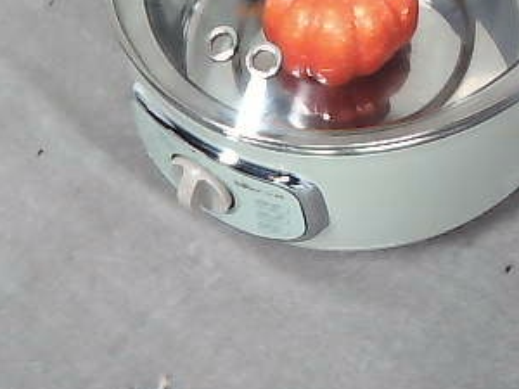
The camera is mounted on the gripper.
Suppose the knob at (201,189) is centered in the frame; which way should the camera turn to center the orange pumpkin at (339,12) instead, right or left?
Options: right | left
right

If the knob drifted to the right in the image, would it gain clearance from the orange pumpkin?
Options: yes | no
no

